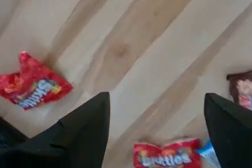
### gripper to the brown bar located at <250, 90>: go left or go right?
right

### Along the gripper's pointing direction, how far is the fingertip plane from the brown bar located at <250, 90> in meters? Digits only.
0.101

